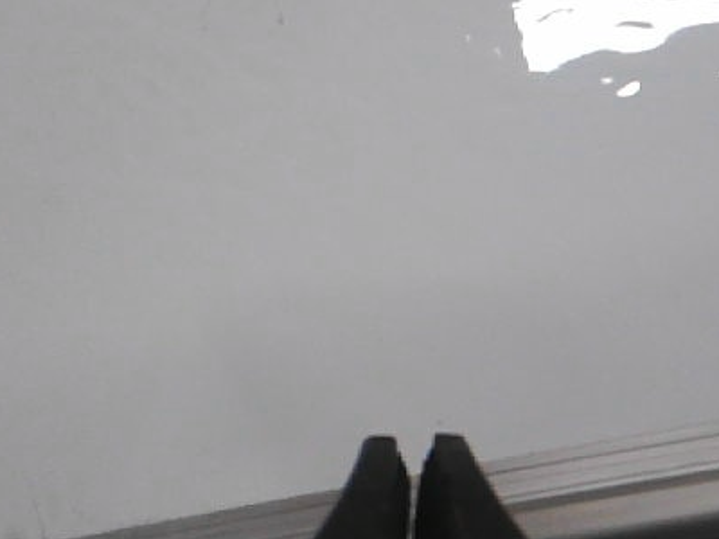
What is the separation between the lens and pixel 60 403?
215 mm

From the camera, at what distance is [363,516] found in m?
0.09

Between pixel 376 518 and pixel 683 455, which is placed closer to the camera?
pixel 376 518

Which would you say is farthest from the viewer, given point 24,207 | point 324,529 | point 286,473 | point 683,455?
point 24,207

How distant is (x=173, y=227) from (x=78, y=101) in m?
0.04

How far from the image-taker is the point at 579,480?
183 millimetres

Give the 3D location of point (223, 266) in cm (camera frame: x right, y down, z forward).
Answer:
(-3.2, -0.1, 21.3)

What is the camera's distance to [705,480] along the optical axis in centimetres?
17.7

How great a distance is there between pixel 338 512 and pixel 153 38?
0.17 meters

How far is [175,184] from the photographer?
21.9cm

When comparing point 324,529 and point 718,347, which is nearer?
point 324,529

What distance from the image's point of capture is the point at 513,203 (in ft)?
0.65

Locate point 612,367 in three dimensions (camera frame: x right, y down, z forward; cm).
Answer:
(5.4, 2.1, 18.8)

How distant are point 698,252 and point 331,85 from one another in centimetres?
9.4

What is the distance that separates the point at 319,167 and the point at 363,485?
0.12m

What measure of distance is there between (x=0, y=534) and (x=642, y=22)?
0.619 feet

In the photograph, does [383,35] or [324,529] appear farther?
[383,35]

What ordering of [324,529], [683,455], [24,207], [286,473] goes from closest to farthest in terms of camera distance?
[324,529], [683,455], [286,473], [24,207]

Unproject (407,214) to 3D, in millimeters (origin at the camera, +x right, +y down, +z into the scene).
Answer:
(11, -13, 204)

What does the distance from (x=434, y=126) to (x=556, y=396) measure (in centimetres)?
6.8

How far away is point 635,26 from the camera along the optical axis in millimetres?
200

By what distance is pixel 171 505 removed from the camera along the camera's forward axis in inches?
8.07

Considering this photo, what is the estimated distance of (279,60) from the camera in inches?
8.61
